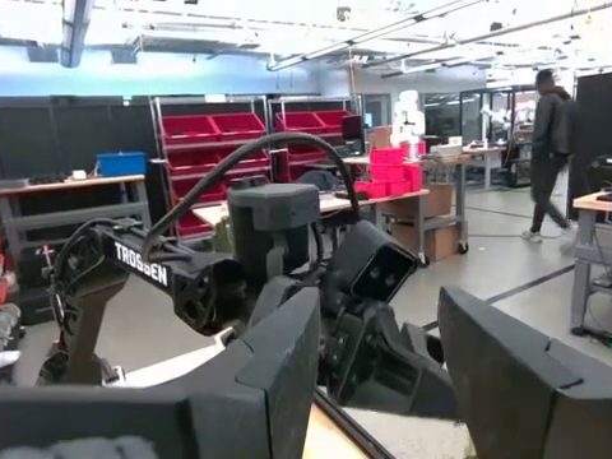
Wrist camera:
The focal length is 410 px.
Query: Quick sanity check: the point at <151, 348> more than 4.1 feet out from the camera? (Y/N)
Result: Y.
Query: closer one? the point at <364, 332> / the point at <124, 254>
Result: The point at <364, 332>.
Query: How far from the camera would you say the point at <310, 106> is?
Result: 16.9 feet.
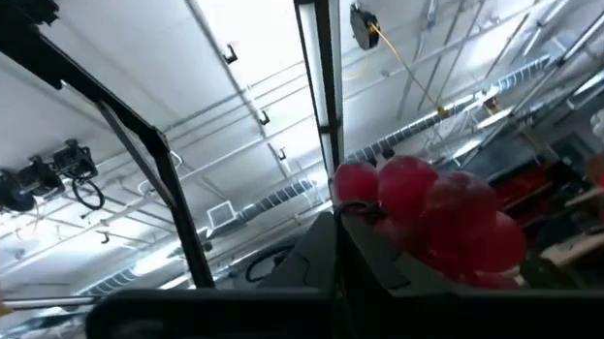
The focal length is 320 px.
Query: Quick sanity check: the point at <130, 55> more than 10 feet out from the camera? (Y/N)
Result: N.
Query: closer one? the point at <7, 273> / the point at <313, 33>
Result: The point at <313, 33>.
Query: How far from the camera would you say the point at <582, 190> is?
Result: 11.8 feet.
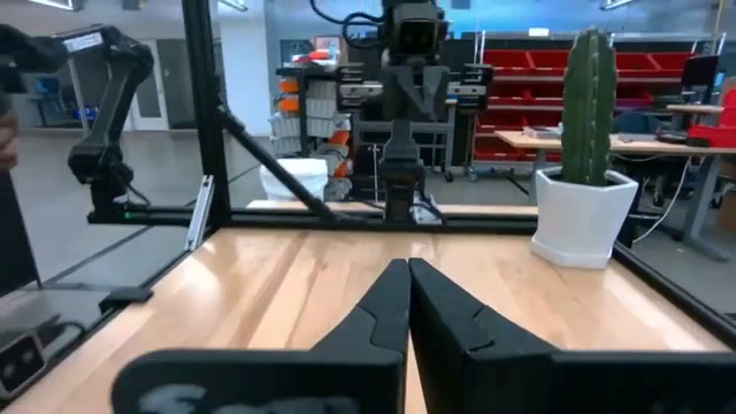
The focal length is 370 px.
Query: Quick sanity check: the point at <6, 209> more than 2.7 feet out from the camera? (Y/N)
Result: Y.
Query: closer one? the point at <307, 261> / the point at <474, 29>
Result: The point at <307, 261>.
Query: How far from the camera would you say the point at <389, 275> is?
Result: 0.3 feet.
